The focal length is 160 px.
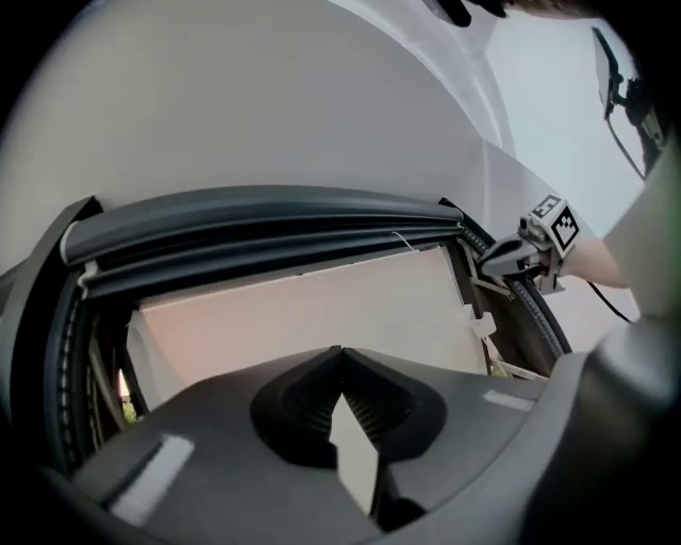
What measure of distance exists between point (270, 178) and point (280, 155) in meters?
0.040

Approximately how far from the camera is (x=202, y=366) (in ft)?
0.506

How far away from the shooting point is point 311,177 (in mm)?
271

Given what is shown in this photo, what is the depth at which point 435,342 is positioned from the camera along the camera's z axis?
0.362 metres

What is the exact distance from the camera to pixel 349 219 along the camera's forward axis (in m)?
0.207

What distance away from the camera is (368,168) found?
0.312 m

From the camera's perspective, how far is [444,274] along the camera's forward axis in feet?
1.583

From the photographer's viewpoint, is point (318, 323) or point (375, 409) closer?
point (375, 409)

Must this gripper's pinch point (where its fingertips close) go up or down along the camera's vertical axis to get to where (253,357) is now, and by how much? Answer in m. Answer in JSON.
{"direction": "down", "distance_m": 0.068}

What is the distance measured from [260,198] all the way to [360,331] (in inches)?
10.14

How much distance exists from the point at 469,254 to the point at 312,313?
0.540m

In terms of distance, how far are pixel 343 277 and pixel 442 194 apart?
511mm

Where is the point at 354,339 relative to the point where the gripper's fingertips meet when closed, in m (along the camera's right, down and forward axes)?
(0.017, 0.069, 0.161)

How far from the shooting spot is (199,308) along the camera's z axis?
177 mm

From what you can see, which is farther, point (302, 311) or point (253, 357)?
point (302, 311)

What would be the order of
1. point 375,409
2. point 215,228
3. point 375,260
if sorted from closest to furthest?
point 375,409, point 215,228, point 375,260

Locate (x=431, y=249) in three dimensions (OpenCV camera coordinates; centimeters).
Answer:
(30.2, -6.8, 49.4)

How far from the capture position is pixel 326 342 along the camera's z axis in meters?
0.247

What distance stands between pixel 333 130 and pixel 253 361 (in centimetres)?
37.7

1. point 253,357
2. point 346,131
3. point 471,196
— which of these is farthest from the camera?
point 471,196

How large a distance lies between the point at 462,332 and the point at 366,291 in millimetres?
390

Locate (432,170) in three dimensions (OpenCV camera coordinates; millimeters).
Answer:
(274, -297, 399)

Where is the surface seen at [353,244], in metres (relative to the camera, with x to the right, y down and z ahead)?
(0.017, -0.034, 0.213)

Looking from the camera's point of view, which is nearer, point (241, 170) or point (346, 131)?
point (241, 170)

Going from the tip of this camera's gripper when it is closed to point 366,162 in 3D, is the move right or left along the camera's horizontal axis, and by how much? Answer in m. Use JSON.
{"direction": "right", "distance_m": 0.046}

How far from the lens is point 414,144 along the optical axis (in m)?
0.305

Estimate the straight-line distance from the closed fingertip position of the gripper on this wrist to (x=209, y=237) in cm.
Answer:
15.9
